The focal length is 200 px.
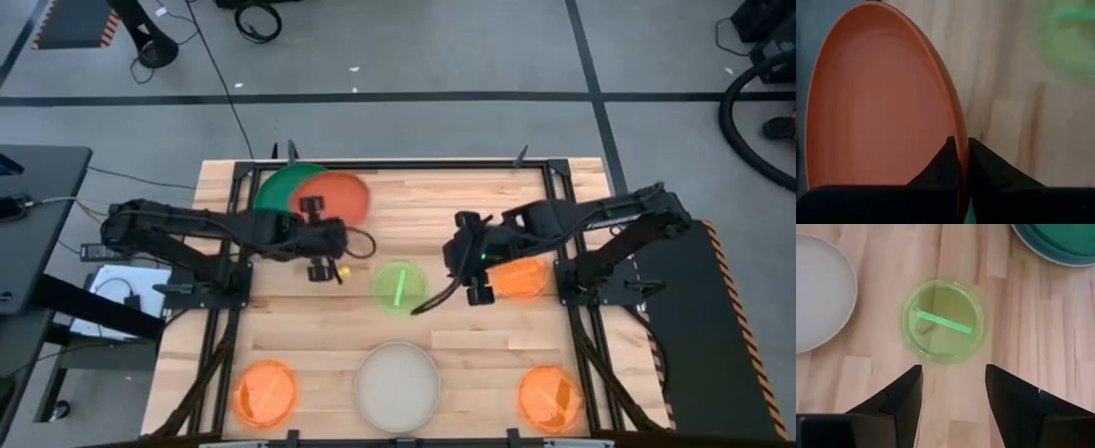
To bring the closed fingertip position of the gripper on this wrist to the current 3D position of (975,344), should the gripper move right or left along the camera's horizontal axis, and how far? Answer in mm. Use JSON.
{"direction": "right", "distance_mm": 46}

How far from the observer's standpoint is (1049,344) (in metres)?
0.378

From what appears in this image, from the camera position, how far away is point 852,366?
12.31 inches

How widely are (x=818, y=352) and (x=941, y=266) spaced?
0.254 m

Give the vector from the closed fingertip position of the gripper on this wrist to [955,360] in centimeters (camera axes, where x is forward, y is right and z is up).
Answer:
(23.3, 0.9, -2.2)

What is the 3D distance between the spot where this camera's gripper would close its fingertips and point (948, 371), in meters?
0.231

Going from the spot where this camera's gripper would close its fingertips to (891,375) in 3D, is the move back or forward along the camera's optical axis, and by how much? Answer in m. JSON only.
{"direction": "forward", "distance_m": 0.211}

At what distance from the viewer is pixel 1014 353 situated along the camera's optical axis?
1.192 feet

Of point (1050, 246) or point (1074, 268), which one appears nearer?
point (1050, 246)

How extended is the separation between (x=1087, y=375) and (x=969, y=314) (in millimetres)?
247

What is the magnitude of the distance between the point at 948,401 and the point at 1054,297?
0.286m

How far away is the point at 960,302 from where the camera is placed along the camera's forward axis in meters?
0.364

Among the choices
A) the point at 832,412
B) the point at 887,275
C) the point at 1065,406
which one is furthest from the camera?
the point at 887,275

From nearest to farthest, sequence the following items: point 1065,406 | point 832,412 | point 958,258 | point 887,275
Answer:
point 1065,406 → point 832,412 → point 887,275 → point 958,258

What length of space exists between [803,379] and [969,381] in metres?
0.258

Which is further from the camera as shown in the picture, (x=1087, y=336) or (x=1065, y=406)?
(x=1087, y=336)

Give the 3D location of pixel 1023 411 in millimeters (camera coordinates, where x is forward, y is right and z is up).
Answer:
(71, 27, -26)

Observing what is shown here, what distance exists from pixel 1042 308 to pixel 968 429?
0.849 ft

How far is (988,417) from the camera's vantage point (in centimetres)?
33.4

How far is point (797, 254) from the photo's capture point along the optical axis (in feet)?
1.083

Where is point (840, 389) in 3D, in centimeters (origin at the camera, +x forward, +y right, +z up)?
(30.3, -16.0, -8.2)

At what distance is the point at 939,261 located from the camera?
0.375m

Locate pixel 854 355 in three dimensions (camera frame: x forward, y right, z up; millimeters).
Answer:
(316, -145, -30)

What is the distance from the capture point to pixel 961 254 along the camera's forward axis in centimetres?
38.5

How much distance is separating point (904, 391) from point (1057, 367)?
0.373 metres

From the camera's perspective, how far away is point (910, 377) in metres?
0.085

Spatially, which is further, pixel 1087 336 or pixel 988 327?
pixel 1087 336
